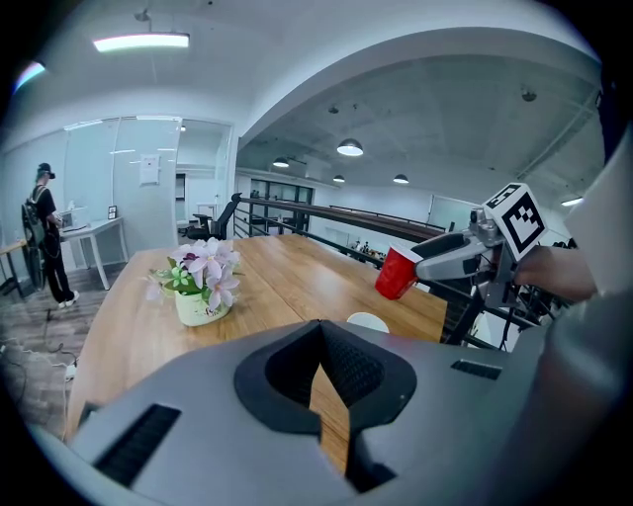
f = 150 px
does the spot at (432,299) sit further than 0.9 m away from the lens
no
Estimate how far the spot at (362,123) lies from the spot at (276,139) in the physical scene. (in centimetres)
roughly 297.3 cm
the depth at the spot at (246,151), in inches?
roughly 174.7 in
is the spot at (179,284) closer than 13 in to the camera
yes
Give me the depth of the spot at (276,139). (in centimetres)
roughly 440.9 cm
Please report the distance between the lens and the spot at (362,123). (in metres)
roughly 3.043 m
